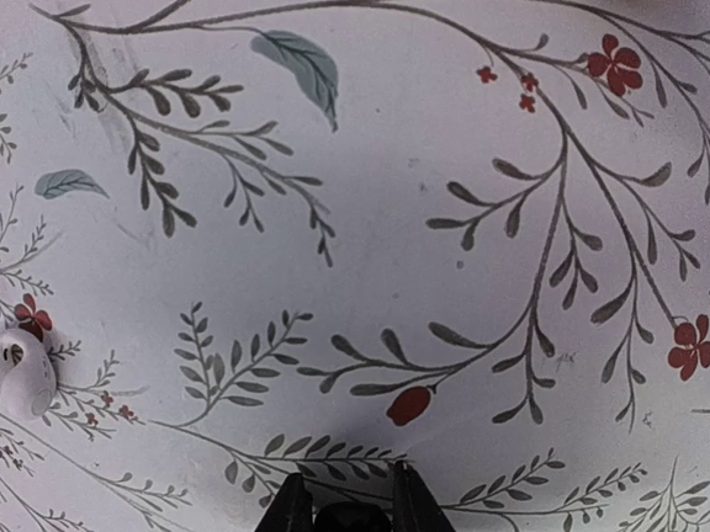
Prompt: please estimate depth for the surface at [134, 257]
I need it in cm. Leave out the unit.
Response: 8.8

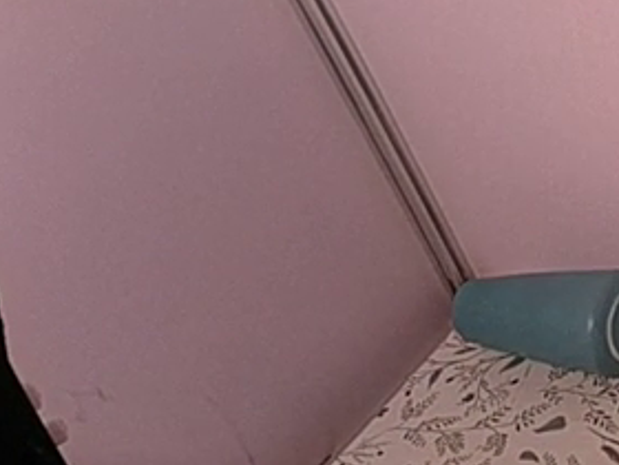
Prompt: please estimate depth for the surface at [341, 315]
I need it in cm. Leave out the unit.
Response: 87.5

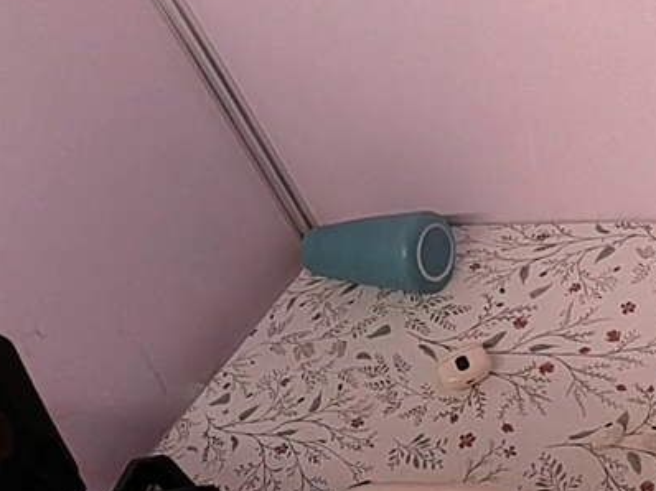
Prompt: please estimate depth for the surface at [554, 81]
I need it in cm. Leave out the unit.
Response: 56.0

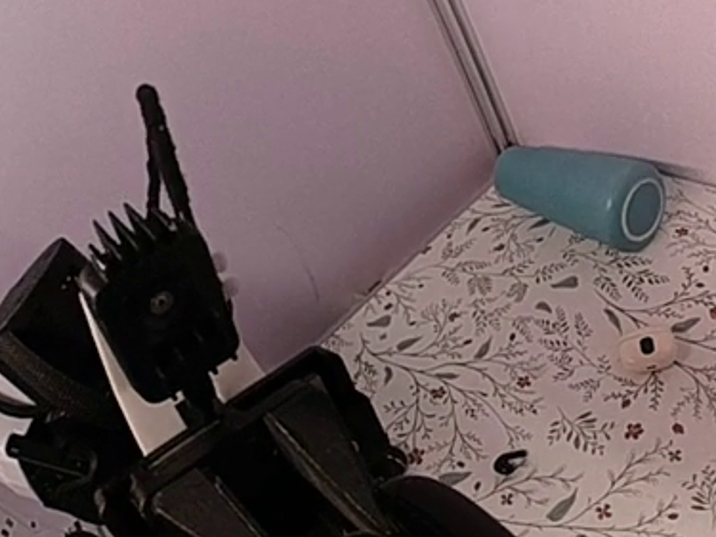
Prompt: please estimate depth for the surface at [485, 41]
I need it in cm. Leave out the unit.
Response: 83.8

